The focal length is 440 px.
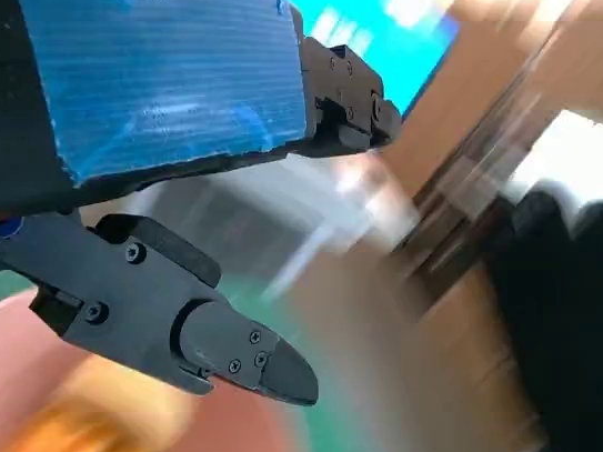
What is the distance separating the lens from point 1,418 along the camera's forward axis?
222 mm

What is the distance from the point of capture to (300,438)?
40.1 centimetres

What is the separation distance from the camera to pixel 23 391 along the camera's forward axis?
0.772 feet

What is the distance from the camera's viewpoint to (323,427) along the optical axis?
430mm

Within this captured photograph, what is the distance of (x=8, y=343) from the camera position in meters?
0.220

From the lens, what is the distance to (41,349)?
0.243 meters

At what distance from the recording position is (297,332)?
0.542 meters

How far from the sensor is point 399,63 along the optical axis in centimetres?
118.9

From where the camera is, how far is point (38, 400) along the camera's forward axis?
0.246 metres
